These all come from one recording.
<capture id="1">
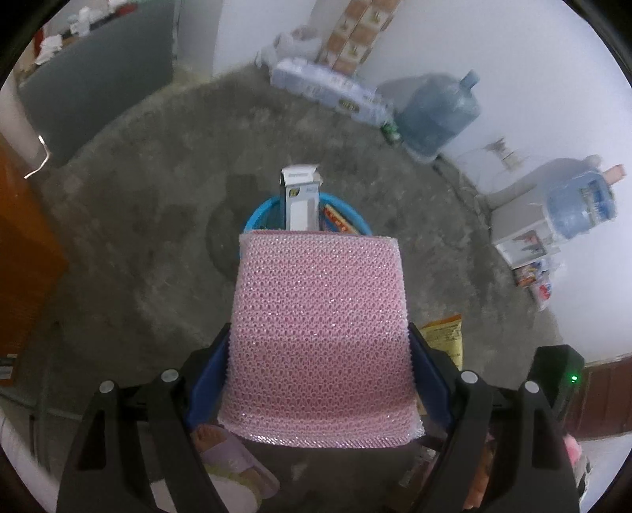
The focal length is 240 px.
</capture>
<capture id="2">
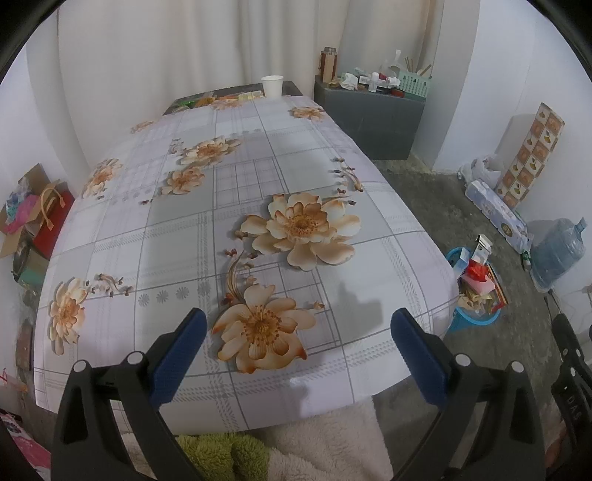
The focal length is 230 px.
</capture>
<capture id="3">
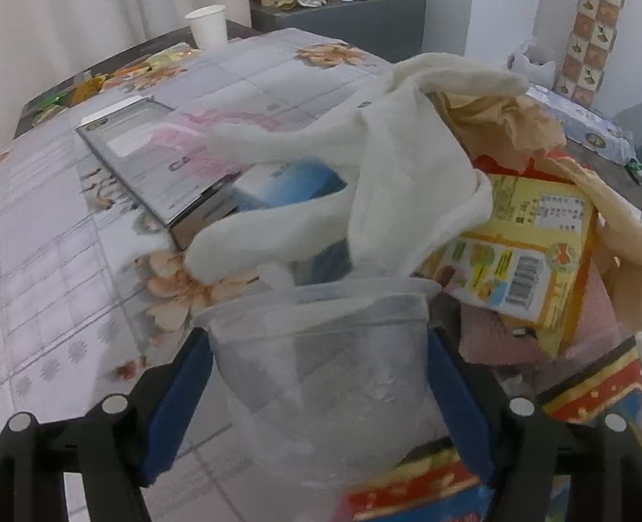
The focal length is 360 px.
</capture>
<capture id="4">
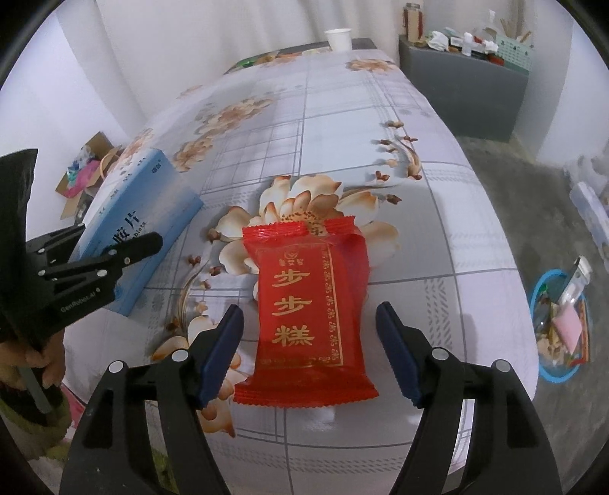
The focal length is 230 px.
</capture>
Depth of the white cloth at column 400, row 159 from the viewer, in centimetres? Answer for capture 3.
12 centimetres.
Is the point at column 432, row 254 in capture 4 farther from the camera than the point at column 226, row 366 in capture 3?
Yep.
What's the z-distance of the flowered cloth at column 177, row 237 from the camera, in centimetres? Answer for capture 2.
25 centimetres.
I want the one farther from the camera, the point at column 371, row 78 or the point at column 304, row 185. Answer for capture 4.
The point at column 371, row 78.
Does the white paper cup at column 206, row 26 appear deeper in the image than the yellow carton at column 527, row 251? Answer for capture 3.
Yep.
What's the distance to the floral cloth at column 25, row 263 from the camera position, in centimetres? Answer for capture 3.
21 centimetres.
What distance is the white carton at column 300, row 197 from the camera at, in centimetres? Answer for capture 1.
38 centimetres.
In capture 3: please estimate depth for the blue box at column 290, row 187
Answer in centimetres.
13 centimetres.
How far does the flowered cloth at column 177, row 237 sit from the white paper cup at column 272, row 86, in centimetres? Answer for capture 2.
63 centimetres.
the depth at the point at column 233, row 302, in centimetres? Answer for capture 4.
14 centimetres.
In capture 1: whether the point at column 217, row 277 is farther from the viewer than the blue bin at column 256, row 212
Yep.
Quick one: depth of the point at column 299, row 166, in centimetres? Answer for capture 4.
19 centimetres.
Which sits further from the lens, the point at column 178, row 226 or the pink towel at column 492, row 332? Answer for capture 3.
The point at column 178, row 226.
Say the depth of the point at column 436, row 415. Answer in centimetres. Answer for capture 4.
5 centimetres.
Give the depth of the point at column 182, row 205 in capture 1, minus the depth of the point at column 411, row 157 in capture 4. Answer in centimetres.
39 centimetres.
